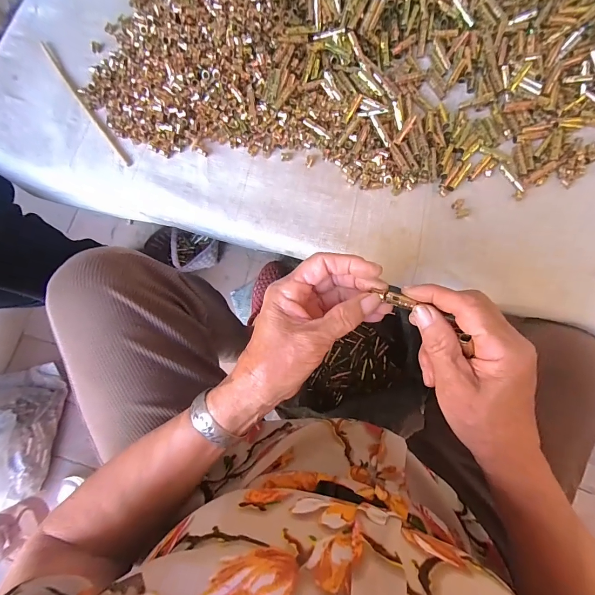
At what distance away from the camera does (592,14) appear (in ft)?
1.300

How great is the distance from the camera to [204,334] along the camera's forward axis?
398mm

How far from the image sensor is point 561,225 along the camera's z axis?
37.5 centimetres

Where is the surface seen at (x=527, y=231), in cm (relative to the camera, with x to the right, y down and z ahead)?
(26.0, -7.4, 37.6)

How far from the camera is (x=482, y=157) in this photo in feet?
1.289

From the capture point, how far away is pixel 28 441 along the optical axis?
697mm

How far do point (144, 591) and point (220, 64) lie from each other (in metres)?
0.465

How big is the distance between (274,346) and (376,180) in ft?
0.809

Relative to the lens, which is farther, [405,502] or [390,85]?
[390,85]

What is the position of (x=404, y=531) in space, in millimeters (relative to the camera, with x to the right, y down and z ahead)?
(68, 148, 211)

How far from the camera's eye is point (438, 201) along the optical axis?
383 millimetres

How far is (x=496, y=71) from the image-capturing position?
1.345 feet

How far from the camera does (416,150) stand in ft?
1.248

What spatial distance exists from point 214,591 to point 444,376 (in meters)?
0.183

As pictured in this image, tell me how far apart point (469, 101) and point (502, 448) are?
15.43 inches

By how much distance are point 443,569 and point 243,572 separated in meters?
0.115

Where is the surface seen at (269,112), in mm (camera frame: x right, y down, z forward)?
(-33, -217, 391)

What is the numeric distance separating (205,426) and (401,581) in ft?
0.521

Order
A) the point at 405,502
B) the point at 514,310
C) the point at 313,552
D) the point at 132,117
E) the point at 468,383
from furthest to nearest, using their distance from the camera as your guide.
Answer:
1. the point at 132,117
2. the point at 514,310
3. the point at 405,502
4. the point at 468,383
5. the point at 313,552

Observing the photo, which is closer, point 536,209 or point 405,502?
point 405,502

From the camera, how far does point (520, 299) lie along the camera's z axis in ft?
1.166

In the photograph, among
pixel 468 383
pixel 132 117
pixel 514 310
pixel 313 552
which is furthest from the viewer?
pixel 132 117

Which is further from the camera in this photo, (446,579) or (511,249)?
(511,249)
